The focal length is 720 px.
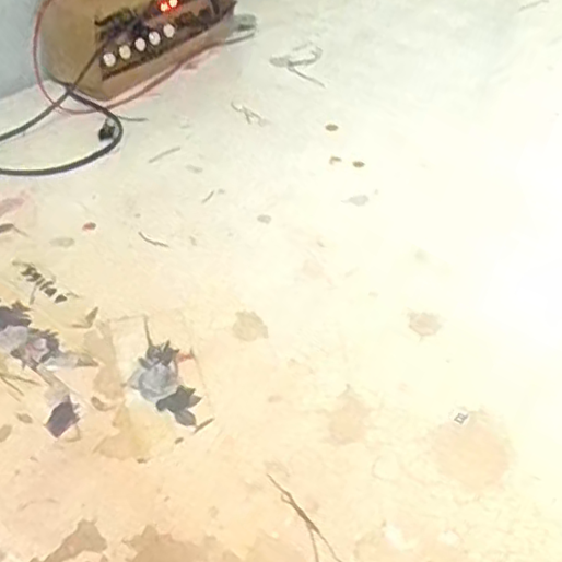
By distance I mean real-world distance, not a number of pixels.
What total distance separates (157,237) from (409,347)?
0.640 feet

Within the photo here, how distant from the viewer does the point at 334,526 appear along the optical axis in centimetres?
34.3

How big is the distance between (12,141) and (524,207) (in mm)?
403

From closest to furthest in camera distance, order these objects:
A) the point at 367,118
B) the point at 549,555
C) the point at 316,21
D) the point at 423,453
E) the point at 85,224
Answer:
the point at 549,555 < the point at 423,453 < the point at 85,224 < the point at 367,118 < the point at 316,21

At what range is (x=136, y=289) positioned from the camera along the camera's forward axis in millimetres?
467

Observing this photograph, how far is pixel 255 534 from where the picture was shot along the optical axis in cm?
34.0

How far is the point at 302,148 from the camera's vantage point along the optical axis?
0.59m

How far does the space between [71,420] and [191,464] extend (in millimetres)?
75

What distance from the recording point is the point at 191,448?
1.239 ft

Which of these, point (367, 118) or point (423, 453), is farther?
point (367, 118)

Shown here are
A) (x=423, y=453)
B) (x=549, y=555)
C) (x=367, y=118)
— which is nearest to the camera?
(x=549, y=555)

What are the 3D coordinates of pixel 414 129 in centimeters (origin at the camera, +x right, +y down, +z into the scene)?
(11.0, -12.4, 60.6)

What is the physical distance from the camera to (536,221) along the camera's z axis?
520mm

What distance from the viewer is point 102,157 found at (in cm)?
58.3

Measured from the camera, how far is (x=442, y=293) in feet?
1.52

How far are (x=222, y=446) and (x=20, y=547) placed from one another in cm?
11.0

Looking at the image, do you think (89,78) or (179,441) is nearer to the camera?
(179,441)

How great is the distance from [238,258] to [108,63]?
256mm

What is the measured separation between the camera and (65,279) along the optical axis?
0.47 metres

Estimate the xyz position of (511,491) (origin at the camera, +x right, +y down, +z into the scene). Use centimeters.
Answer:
(11.3, 10.3, 35.5)

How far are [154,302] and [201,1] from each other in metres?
0.37

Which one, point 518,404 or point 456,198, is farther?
point 456,198

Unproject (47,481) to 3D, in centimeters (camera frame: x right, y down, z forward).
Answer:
(-12.0, 10.3, 36.3)
